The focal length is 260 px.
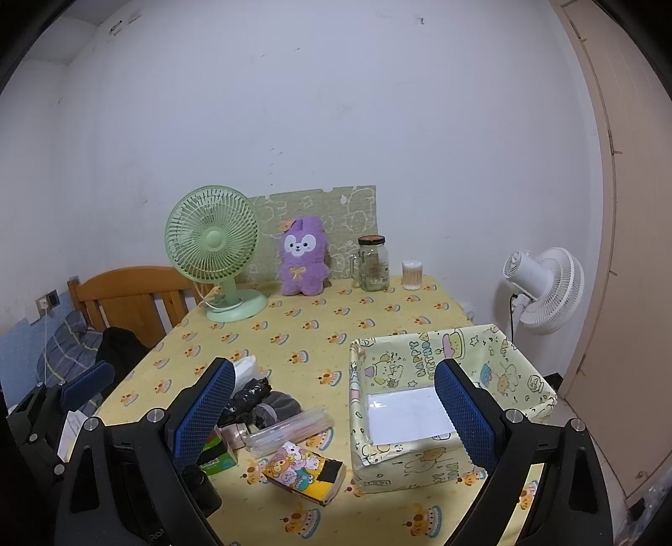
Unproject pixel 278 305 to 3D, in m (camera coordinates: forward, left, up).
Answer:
(0.661, 0.144, -0.041)

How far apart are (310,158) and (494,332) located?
641 mm

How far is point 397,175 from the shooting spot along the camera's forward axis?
68.3cm

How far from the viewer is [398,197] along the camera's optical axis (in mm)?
707

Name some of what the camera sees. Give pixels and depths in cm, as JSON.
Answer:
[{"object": "white floor fan", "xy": [542, 290], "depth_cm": 58.6}, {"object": "patterned paper box", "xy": [413, 462], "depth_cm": 16.8}]

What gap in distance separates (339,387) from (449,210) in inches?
24.54

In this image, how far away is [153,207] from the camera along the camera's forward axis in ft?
2.347

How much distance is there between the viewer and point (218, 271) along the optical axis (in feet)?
1.725

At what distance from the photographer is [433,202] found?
706 millimetres

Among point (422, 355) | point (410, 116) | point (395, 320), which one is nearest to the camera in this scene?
point (422, 355)

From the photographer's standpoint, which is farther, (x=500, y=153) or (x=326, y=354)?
(x=500, y=153)

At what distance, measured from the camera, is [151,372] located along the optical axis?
0.399 metres

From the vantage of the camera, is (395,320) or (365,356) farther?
(395,320)

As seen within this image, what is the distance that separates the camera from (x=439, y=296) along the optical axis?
619 mm

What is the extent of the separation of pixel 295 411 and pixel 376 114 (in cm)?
75.1

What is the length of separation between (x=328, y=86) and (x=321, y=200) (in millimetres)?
360

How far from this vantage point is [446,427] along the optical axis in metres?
0.256

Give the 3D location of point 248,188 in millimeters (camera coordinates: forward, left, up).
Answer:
(706, 258, 302)
